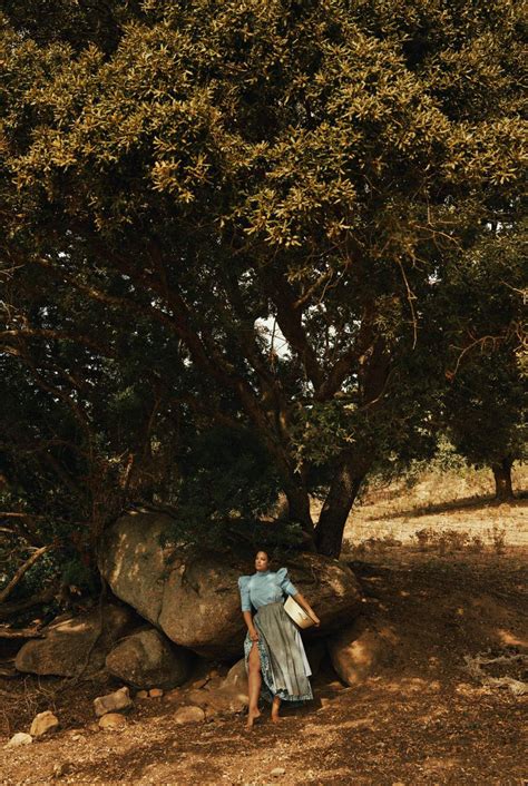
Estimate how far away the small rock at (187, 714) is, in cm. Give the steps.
Opposite edges: (173, 717), (205, 712)
Real size ≈ 36.4 cm
Size in pixels = √((205 − 173)² + (717 − 712)²) = 32 px
Focal length ≈ 670 px
Distance from the camera = focal length × real size / size in pixels = 670 × 36.4 / 32 = 762.1 cm
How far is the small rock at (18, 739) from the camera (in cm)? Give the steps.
Opposite edges: (6, 744), (32, 740)
Real size ≈ 29.2 cm
Size in pixels = √((32 − 6)² + (744 − 740)²) = 26 px
Distance from the camera = focal length × real size / size in pixels = 670 × 29.2 / 26 = 752.5 cm
